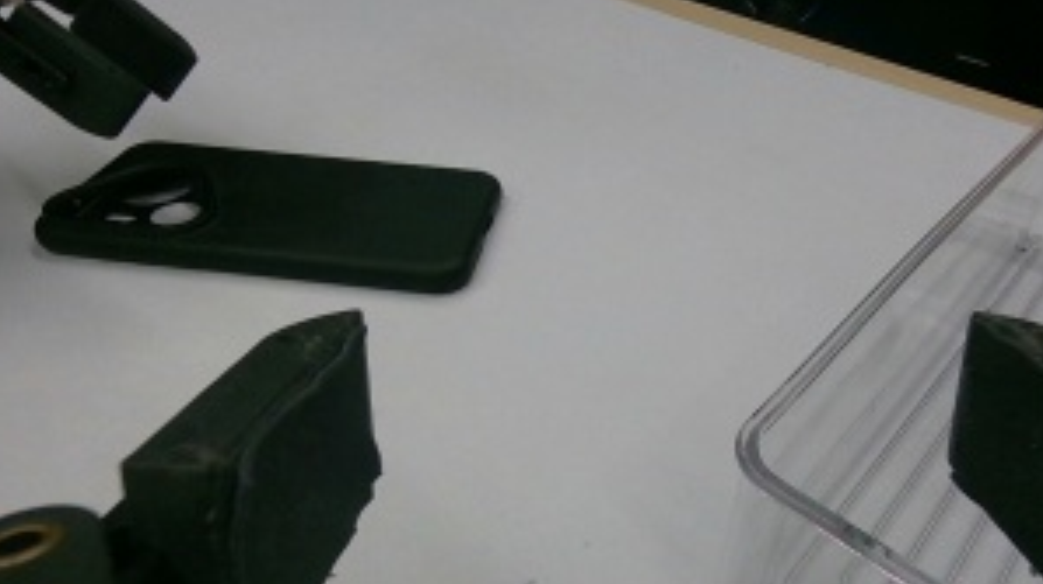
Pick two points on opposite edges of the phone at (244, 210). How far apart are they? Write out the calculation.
True size ~ 16.5 cm
Opposite edges: (57, 192), (485, 235)
Size in pixels = sqrt((485 - 57)**2 + (235 - 192)**2) = 430 px
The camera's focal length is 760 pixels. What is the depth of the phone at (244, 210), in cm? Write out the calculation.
Distance from the camera = focal length * true size / size in pixels = 760 * 16.5 / 430 = 29.2 cm
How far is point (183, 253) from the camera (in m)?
0.273
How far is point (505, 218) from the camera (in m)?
0.316
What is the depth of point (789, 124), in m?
0.404
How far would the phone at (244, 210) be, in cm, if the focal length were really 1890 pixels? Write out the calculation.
Distance from the camera = focal length * true size / size in pixels = 1890 * 16.5 / 430 = 72.5 cm
